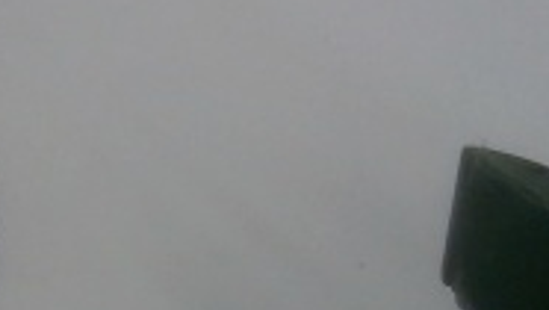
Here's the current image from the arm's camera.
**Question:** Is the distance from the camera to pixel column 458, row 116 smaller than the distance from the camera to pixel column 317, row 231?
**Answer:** no

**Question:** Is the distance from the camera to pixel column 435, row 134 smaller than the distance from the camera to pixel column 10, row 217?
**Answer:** no

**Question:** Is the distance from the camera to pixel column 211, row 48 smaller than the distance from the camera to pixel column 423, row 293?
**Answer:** no

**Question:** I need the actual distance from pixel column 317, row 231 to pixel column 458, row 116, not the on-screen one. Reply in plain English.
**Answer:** Close to 87mm.

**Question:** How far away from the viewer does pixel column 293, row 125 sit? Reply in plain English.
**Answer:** Somewhere near 274mm.

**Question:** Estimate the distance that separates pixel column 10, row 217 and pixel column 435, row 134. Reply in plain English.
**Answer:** Estimated: 173mm.

